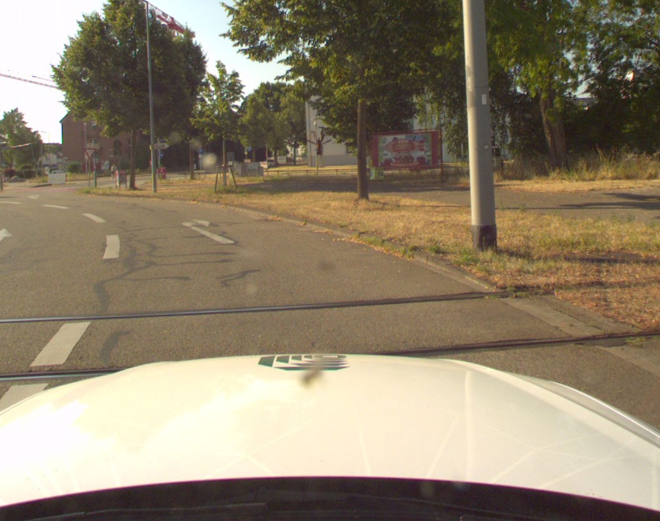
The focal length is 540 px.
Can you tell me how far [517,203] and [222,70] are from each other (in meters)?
14.1

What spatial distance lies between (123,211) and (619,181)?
17364mm

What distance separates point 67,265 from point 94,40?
76.9 feet

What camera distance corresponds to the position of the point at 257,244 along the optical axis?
9.91 metres

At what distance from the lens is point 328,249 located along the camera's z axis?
30.5 feet

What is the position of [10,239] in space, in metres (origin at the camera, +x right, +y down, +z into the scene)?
(-6.98, -0.44, 11.41)

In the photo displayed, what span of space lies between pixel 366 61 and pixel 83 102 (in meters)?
20.7

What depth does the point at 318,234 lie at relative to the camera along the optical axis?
11.0 m

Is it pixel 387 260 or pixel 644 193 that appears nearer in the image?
pixel 387 260

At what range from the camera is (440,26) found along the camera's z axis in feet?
39.2

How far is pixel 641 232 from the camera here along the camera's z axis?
9306 mm

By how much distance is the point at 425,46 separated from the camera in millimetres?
12273

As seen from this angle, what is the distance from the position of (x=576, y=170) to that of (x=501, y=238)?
14.4 meters

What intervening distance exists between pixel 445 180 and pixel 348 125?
7115 mm

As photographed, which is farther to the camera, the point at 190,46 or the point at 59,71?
the point at 190,46

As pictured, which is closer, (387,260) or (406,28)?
(387,260)

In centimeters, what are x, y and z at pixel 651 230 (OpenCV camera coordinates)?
(523, -53, 925)

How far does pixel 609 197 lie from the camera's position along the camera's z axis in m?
15.7

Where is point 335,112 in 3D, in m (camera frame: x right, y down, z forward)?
(0.21, -7.38, 26.49)

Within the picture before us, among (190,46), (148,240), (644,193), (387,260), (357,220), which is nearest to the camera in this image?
(387,260)

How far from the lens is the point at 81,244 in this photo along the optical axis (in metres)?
10.2

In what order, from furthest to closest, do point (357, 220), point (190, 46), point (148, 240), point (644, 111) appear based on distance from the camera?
point (190, 46)
point (644, 111)
point (357, 220)
point (148, 240)

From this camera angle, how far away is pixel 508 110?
2815 centimetres
